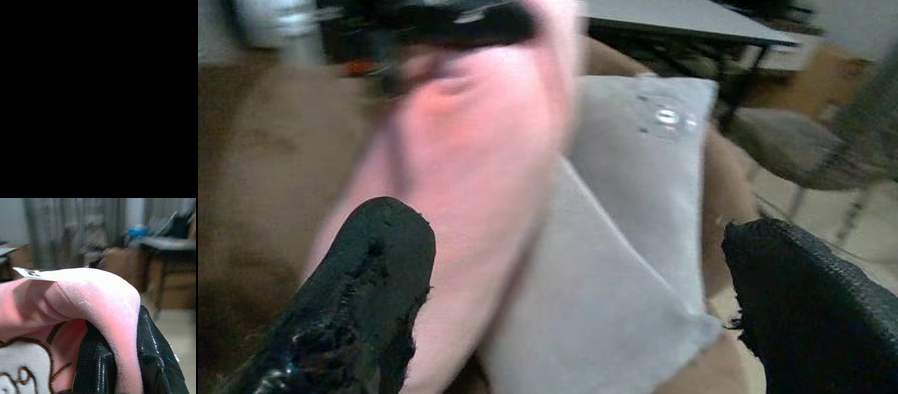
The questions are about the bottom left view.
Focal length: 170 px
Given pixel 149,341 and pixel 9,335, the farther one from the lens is pixel 9,335.
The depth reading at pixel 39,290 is 8.2cm.
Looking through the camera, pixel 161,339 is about 6.8cm away.
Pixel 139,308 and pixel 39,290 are 4.8cm apart.
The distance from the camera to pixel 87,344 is 6.5cm.
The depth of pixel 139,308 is 7.7cm.
